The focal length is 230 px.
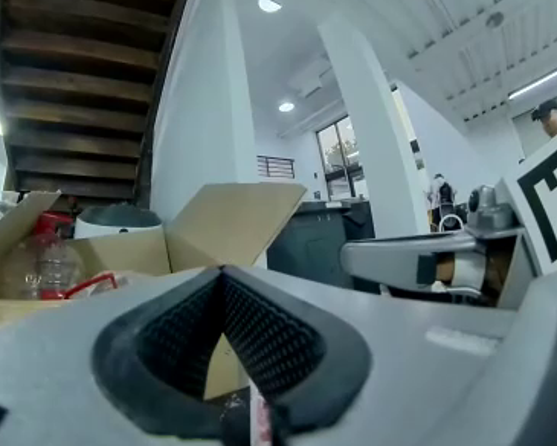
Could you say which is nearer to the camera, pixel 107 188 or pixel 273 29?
pixel 107 188

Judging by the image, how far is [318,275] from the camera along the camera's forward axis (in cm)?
108.1

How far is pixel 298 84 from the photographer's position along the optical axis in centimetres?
499.3

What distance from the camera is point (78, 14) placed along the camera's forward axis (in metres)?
0.645

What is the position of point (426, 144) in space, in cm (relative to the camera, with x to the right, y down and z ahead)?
(352.9, -159.3, 502.9)

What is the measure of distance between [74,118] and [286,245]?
173.2cm

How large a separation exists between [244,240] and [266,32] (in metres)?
4.292

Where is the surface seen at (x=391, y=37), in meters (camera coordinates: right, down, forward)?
(1.272, -1.722, 1.835)

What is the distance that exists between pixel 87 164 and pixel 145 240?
1465 mm

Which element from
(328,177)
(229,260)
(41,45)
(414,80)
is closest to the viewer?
(229,260)

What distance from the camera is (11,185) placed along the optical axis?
1156 millimetres

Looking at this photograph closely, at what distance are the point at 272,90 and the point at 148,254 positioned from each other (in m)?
5.433

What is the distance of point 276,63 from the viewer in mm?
4108

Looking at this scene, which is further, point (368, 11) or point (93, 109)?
point (368, 11)

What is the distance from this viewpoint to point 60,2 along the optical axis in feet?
1.762

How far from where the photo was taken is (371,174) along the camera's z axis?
1297 mm

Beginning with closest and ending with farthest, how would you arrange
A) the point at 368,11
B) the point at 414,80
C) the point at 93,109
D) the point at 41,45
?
the point at 41,45, the point at 93,109, the point at 368,11, the point at 414,80

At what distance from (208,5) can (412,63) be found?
248.4 cm

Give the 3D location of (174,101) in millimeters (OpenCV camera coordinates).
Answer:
(-763, -907, 1448)

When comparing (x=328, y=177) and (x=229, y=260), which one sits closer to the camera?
(x=229, y=260)

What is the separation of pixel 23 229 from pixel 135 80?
56.67 inches

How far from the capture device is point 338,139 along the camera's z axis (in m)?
6.169

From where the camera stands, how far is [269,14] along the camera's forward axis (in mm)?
2831
